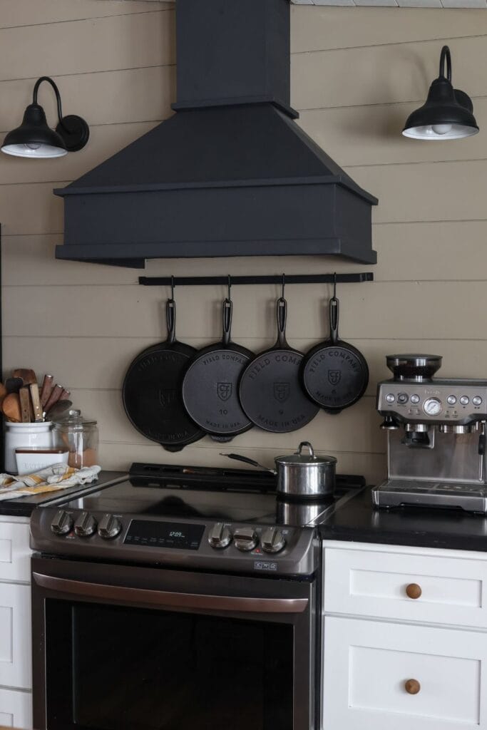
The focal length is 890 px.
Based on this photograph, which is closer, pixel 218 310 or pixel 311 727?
pixel 311 727

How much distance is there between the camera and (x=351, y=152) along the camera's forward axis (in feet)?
9.41

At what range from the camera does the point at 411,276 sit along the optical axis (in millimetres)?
2816

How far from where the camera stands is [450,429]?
8.07 ft

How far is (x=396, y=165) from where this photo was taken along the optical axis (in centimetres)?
282

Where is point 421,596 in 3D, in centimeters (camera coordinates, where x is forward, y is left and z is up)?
(223, -45, -58)

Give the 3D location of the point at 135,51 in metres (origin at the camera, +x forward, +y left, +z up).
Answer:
(3.07, 0.37, 1.08)

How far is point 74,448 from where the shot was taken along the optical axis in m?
3.03

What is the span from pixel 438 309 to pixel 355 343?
0.29m

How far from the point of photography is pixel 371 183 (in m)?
2.85

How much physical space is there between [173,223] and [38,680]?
1.35 meters

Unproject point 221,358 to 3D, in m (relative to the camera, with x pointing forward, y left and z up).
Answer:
(3.00, 0.07, 0.02)

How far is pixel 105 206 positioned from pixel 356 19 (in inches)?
40.3

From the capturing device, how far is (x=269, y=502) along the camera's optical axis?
8.68 ft

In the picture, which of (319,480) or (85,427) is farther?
(85,427)

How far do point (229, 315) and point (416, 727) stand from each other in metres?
1.41

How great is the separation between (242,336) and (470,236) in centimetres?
81

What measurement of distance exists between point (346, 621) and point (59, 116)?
1.96 meters

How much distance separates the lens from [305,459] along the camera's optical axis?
8.63 ft

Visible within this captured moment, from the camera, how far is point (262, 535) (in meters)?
2.27

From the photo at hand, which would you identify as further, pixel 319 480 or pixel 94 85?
pixel 94 85
